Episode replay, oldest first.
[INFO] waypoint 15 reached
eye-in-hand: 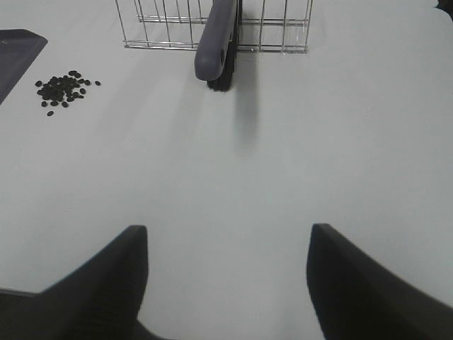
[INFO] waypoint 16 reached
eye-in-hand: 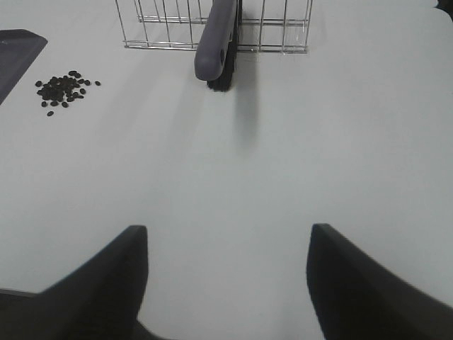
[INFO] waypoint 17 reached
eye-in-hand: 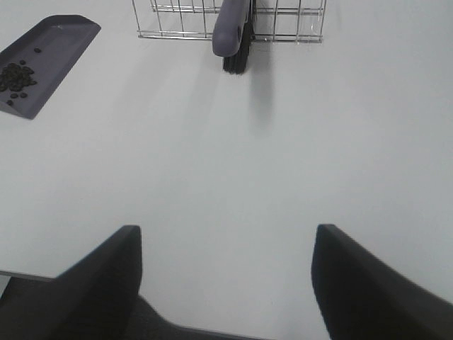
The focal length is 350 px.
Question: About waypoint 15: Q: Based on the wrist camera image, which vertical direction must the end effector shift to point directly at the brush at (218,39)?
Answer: up

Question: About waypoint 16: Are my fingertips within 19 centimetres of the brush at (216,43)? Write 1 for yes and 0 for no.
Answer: 0

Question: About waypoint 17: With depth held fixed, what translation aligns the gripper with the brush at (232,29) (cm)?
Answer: right by 1.2 centimetres, then up by 6.5 centimetres

